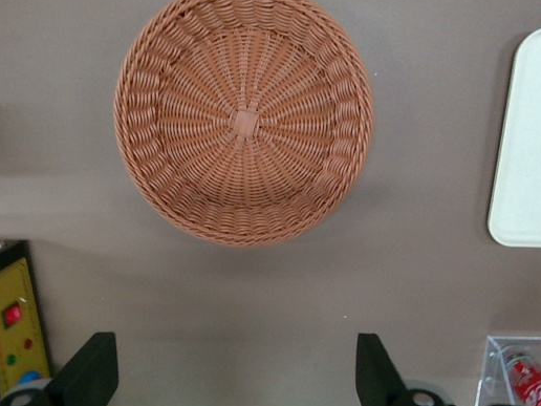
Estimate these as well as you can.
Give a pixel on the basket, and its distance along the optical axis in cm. <243, 111>, 49.7 cm
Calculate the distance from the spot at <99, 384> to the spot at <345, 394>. Close to 55.3 cm.
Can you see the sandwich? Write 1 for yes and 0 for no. 0
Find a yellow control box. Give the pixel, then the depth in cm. <11, 323>, 51.6 cm
